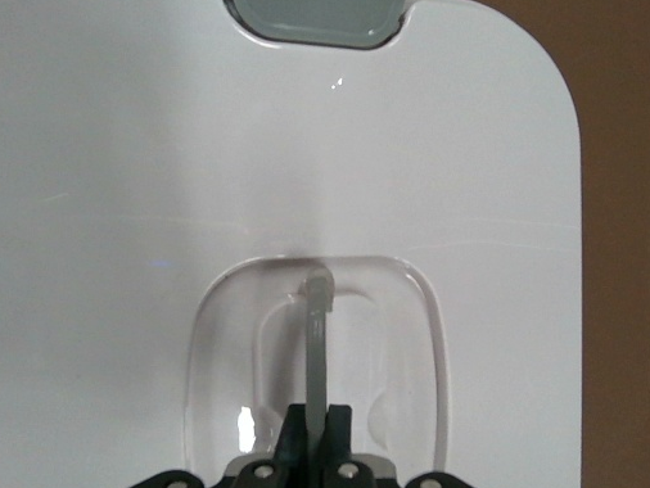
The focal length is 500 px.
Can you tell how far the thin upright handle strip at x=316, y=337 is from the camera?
About 155 mm.
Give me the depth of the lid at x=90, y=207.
166 mm.
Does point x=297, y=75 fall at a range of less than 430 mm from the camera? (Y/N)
Y.
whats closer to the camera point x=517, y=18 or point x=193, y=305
Point x=193, y=305 is nearer.
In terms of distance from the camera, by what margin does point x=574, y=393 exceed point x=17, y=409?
Roughly 44 mm.
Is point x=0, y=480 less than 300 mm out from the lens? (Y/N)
Y.
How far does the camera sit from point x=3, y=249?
Maybe 157 mm.
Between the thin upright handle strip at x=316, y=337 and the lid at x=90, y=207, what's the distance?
Roughly 85 mm.
